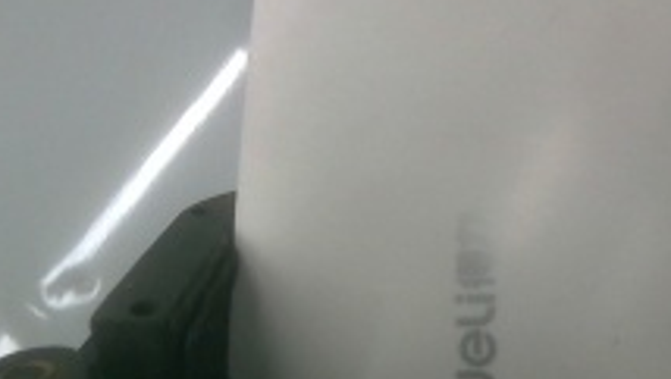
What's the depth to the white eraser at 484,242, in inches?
~3.3 in
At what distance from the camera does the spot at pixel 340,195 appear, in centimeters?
~8.8 cm
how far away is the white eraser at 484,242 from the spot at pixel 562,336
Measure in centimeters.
~1.5 cm
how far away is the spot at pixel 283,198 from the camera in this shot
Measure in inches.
~3.5 in
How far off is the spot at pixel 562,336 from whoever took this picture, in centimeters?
~8.1 cm
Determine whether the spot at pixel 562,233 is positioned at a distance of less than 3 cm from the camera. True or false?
False
